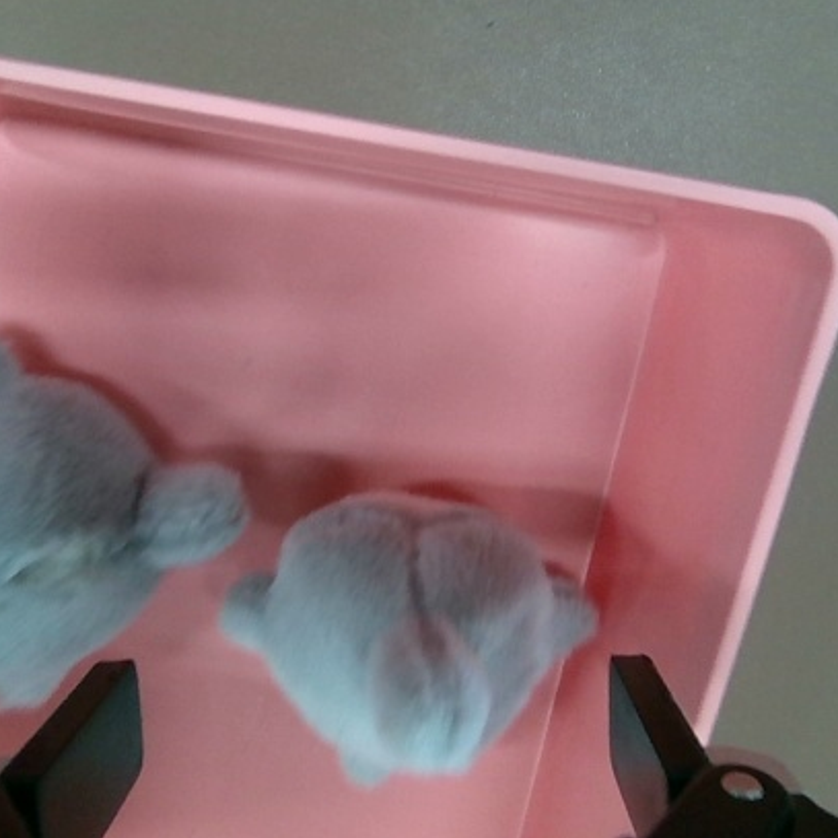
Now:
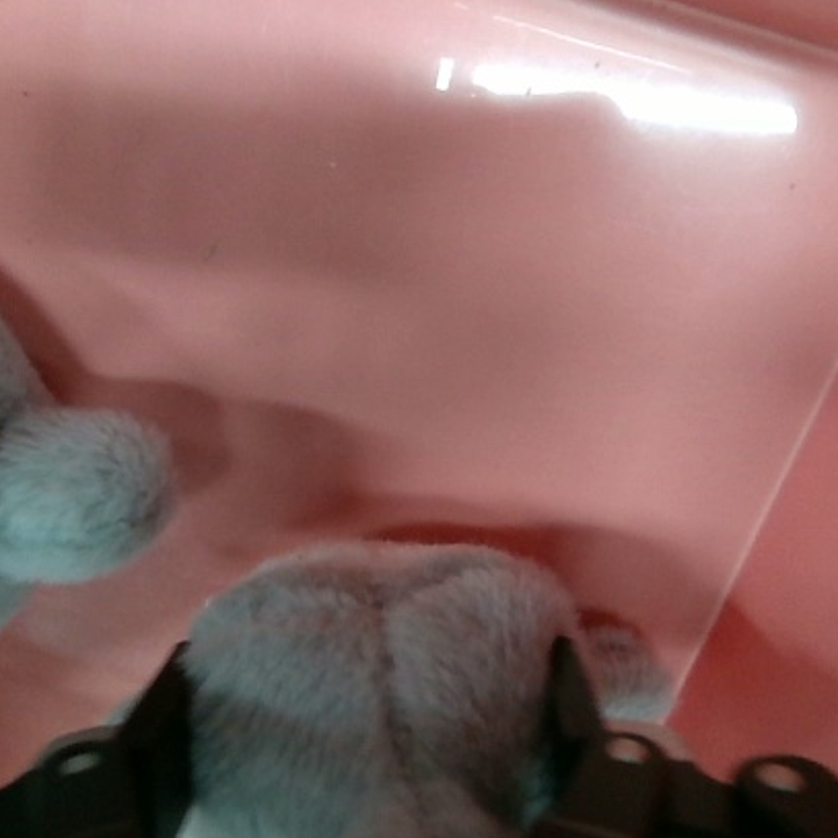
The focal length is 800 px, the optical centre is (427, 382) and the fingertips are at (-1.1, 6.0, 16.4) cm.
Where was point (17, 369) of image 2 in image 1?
[143, 445]
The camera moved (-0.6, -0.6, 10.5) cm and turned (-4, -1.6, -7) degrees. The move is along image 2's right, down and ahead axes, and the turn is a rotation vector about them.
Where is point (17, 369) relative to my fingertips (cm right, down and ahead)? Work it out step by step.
Same point in image 1: (143, 445)
Lens distortion: small
Without the rotation = (143, 445) rotated by (4, 1.6, 7) degrees = (166, 356)
Disparity in x = 166 - 17 = 149 px
Pixels from centre = 166 - 427 = -261 px
Depth = (focal length * move right - pixels from centre * move ahead) / disparity = (800 * (-0.6) - (-261) * 10.5) / 149 = (-480 - (-2740.5)) / 149 = 2260.5 / 149 = 15.2 cm
Right of the camera = (x - centre x) * depth / focal length = (17 - 427) * 15.2 / 800 = -7.8 cm
Down from the camera = (y - centre y) * depth / focal length = (369 - 382) * 15.2 / 800 = -0.2 cm
From the fingertips = (right, down, depth) - fingertips = (-7.8, -0.2, 15.2) - (-1.1, 6.0, 16.4) = (-6.7, -6.2, -1.2) cm
If I closed now, would that point be between the fingertips? no
